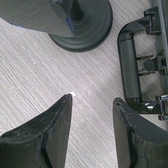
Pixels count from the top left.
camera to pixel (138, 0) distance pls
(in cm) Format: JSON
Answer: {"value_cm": 30.6}
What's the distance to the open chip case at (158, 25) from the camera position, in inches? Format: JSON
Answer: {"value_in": 9.9}
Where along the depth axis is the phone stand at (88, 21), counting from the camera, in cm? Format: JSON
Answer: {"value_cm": 29.6}
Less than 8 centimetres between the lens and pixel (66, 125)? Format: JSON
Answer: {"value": false}
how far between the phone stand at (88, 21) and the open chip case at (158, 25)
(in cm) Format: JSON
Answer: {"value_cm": 10.7}
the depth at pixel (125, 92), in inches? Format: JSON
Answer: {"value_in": 11.4}
